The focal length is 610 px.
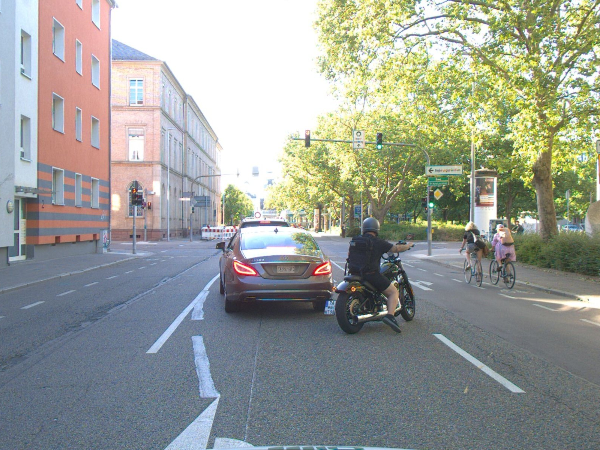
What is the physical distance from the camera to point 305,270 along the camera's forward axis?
9.73 meters

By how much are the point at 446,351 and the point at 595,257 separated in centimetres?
1140

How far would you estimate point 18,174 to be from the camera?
783 inches

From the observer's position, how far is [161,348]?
24.6 feet

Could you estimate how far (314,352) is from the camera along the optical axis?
724 cm

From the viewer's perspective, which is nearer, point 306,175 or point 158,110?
point 158,110

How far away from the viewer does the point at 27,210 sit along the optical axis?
2157 centimetres

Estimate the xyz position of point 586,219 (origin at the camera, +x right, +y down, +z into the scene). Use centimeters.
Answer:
(868, -14, 1860)

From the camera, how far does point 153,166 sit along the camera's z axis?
47780mm

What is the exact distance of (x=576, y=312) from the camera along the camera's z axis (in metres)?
11.3

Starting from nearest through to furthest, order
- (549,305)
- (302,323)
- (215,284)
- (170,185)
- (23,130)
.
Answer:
(302,323) → (549,305) → (215,284) → (23,130) → (170,185)

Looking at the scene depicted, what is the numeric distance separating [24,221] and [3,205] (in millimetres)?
2734

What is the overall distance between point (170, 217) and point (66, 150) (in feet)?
95.6

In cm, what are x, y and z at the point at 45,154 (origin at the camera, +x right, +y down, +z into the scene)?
(-940, -249, 2215)

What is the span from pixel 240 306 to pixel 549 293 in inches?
324

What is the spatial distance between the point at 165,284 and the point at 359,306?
7.89 m

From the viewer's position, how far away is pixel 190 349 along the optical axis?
747 centimetres

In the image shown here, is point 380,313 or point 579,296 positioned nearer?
point 380,313

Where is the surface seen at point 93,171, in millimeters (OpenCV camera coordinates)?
(-9686, -2371, 28135)

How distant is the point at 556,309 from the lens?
1162cm

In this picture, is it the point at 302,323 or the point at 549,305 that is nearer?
the point at 302,323

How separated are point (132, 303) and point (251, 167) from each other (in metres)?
40.6

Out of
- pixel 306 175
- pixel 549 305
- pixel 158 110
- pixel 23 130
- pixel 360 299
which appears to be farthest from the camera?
pixel 306 175
